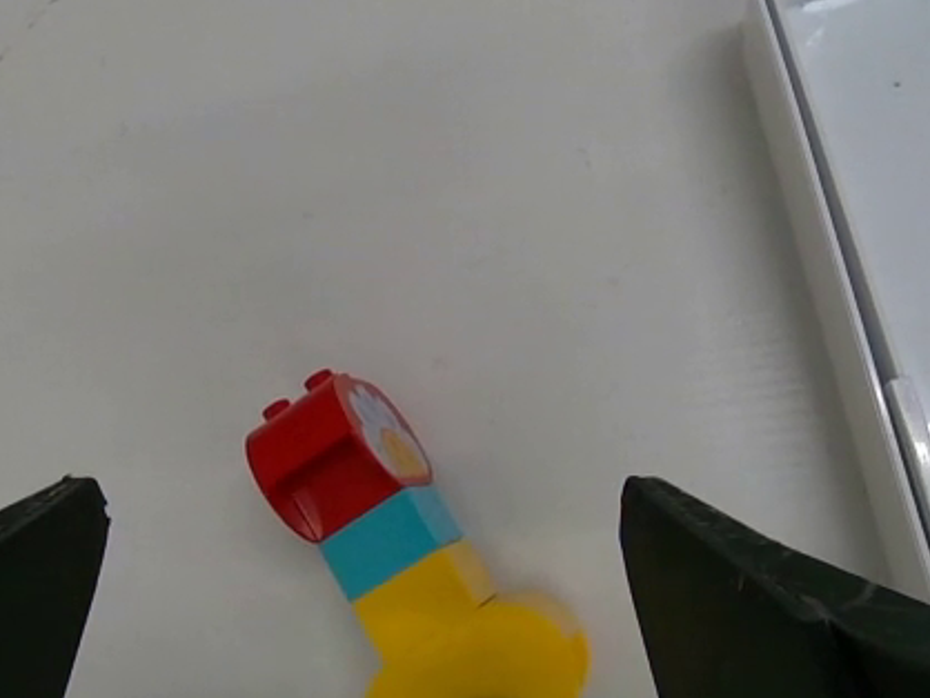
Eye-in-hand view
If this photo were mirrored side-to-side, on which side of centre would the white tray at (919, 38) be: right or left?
left
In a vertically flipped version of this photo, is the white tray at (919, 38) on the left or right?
right
